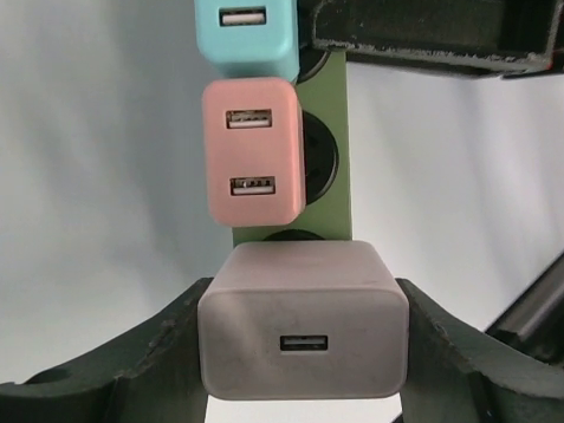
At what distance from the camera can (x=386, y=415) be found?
29.4 cm

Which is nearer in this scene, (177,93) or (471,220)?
(177,93)

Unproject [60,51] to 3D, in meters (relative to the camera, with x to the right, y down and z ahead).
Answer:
(-0.087, -0.063, 0.190)

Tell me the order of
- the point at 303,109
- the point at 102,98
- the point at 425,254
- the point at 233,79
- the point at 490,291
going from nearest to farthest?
the point at 233,79
the point at 303,109
the point at 102,98
the point at 425,254
the point at 490,291

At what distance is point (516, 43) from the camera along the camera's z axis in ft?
0.525

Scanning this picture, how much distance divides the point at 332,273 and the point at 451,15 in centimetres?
10.3

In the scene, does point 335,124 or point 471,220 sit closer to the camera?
point 335,124

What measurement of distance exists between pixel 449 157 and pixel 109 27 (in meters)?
0.220

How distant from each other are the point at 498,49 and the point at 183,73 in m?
0.132

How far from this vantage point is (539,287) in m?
0.385

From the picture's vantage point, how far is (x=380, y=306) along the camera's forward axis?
11.0 centimetres

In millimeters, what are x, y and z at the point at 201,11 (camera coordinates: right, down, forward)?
(-21, -52, 124)

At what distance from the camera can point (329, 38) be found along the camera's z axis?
15.7 centimetres

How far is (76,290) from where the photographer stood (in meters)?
0.195

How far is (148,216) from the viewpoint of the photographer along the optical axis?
0.209 meters

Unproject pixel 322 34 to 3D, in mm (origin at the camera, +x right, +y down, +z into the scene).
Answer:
(14, -59, 156)

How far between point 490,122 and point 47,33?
0.282m

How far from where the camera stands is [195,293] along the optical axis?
0.132m

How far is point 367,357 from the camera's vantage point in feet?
0.366

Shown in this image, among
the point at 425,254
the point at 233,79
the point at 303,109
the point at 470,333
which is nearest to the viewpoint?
the point at 470,333

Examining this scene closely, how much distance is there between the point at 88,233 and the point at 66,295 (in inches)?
1.06

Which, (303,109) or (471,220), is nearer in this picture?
(303,109)

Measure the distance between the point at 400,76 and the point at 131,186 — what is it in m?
0.172
